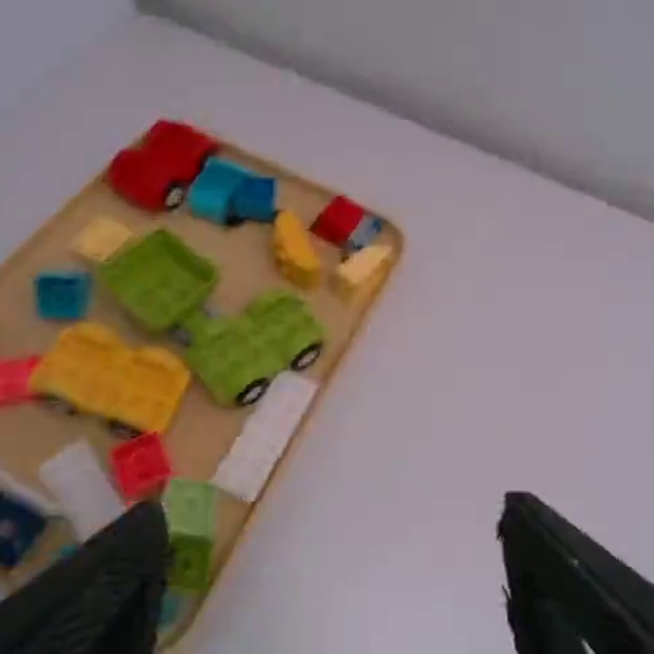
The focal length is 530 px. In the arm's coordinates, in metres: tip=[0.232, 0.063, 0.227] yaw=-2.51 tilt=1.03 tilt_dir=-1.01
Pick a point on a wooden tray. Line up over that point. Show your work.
Wooden tray: at (233, 538)
Going straight down, the gripper lands at: (286, 629)
Gap right in the image ~ -0.036 m
Gap up in the image ~ 0.050 m
Image right, in the arm's axes = (cos(yaw), sin(yaw)) = (cos(-2.51), sin(-2.51)) = (-0.807, -0.590)
Image up, in the arm's axes = (-sin(yaw), cos(yaw)) = (0.590, -0.807)
Move = gap right * image right + gap up * image up = -0.036 * (-0.807, -0.590) + 0.050 * (0.590, -0.807) = (0.059, -0.019) m
Target = tip + move = (0.232, 0.063) + (0.059, -0.019) = (0.291, 0.044) m
Length of the move = sqrt(0.059**2 + (-0.019)**2) = 0.062 m
Lined up before moving (within 0.02 m)? 0.062 >= 0.02, so no
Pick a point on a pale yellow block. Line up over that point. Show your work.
Pale yellow block: at (102, 241)
Going straight down, the gripper lands at: (286, 629)
Gap right in the image ~ -0.155 m
Gap up in the image ~ 0.264 m
Image right, in the arm's axes = (cos(yaw), sin(yaw)) = (cos(-2.51), sin(-2.51)) = (-0.807, -0.590)
Image up, in the arm's axes = (-sin(yaw), cos(yaw)) = (0.590, -0.807)
Move = gap right * image right + gap up * image up = -0.155 * (-0.807, -0.590) + 0.264 * (0.590, -0.807) = (0.281, -0.122) m
Target = tip + move = (0.232, 0.063) + (0.281, -0.122) = (0.513, -0.059) m
Length of the move = sqrt(0.281**2 + (-0.122)**2) = 0.306 m
Lined up before moving (within 0.02 m)? 0.306 >= 0.02, so no
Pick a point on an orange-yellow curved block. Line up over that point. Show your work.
Orange-yellow curved block: at (294, 252)
Going straight down, the gripper lands at: (286, 629)
Gap right in the image ~ -0.005 m
Gap up in the image ~ 0.255 m
Image right, in the arm's axes = (cos(yaw), sin(yaw)) = (cos(-2.51), sin(-2.51)) = (-0.807, -0.590)
Image up, in the arm's axes = (-sin(yaw), cos(yaw)) = (0.590, -0.807)
Move = gap right * image right + gap up * image up = -0.005 * (-0.807, -0.590) + 0.255 * (0.590, -0.807) = (0.154, -0.203) m
Target = tip + move = (0.232, 0.063) + (0.154, -0.203) = (0.386, -0.140) m
Length of the move = sqrt(0.154**2 + (-0.203)**2) = 0.255 m
Lined up before moving (within 0.02 m)? 0.255 >= 0.02, so no
